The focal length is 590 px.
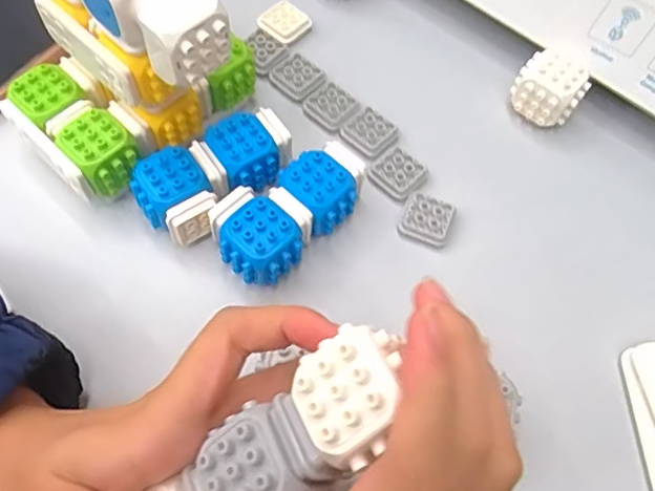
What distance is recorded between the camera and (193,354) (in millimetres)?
193

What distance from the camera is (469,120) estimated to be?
364 mm

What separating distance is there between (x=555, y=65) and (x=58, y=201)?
0.944 ft

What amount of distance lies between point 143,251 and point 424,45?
224 millimetres

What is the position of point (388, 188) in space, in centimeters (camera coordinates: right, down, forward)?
(3.4, -3.2, 32.9)

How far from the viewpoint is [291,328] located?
7.64 inches

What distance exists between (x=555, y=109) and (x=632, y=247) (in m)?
0.090

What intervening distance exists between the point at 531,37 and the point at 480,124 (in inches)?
2.43

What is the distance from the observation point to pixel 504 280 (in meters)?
0.321

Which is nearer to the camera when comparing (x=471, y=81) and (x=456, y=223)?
(x=456, y=223)

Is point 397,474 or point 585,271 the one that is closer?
point 397,474

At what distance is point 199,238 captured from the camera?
1.022 ft

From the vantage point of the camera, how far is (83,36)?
10.77 inches

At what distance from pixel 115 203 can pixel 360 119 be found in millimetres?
146

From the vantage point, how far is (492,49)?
1.277 feet

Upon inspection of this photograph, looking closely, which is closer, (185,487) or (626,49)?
(185,487)

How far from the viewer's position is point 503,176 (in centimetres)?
34.7

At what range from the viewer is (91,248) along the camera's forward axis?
31.3 cm

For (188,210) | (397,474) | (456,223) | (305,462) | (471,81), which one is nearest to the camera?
(397,474)

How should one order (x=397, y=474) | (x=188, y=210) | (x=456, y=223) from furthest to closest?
(x=456, y=223), (x=188, y=210), (x=397, y=474)

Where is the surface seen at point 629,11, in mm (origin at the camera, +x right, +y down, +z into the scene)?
(168, -130, 329)

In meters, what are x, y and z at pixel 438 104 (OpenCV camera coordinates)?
(0.069, -0.088, 0.368)

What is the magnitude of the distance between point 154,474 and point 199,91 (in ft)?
0.665
